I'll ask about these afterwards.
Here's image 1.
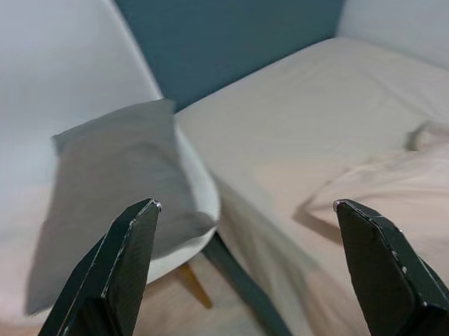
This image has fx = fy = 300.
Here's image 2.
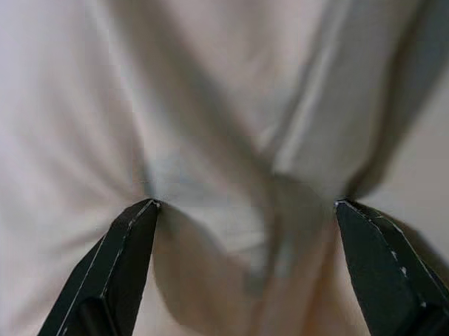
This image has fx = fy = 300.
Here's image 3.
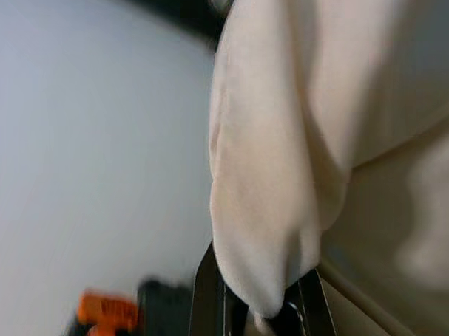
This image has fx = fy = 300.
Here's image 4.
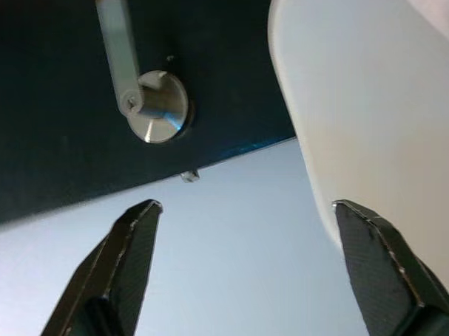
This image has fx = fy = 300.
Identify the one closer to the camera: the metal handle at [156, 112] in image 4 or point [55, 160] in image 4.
metal handle at [156, 112] in image 4
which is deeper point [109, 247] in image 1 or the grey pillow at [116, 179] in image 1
grey pillow at [116, 179] in image 1
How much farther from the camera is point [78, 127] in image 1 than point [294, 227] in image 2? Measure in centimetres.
55
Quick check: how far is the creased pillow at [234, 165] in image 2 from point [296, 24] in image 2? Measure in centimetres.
4
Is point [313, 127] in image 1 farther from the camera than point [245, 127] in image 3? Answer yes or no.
Yes.
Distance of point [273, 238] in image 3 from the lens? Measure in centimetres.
7
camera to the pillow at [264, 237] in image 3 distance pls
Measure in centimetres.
7
